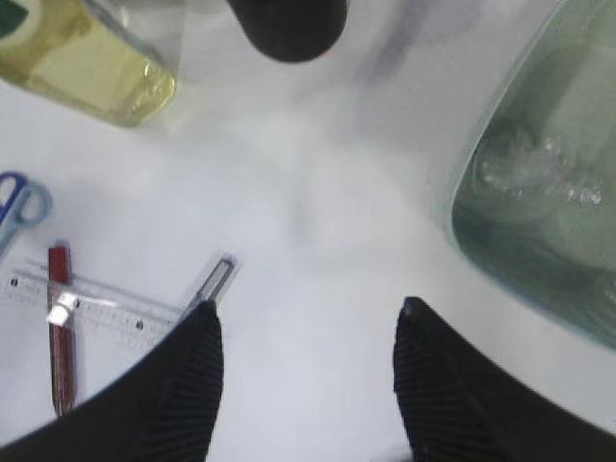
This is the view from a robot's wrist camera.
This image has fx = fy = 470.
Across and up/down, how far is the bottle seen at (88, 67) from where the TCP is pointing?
Left by 4.7 in / up by 1.4 in.

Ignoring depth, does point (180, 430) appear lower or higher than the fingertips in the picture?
Lower.

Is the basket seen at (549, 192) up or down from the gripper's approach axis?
Down.

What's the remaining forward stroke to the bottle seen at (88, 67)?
7.2 in.

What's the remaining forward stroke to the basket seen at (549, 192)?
7.9 in.

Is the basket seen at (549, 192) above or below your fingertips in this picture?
Above.

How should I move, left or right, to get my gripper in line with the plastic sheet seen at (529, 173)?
Right.

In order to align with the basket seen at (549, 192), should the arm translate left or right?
Right.

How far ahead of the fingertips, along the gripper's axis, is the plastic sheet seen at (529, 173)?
8.2 in.

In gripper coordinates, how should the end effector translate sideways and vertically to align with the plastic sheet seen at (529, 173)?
Right by 6.3 in / down by 1.5 in.

